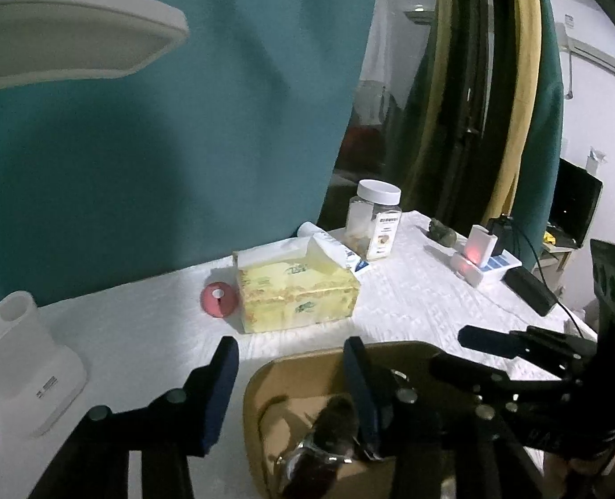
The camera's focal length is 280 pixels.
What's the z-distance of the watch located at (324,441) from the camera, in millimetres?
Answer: About 112 millimetres.
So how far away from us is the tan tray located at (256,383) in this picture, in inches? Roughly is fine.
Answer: About 6 inches.
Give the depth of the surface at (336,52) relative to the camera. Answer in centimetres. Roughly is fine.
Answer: About 25 centimetres.
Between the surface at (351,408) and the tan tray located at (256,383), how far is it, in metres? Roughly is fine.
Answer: About 0.06 metres.
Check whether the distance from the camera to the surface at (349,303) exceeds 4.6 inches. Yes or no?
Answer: Yes.
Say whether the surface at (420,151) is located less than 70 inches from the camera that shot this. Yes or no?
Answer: Yes.
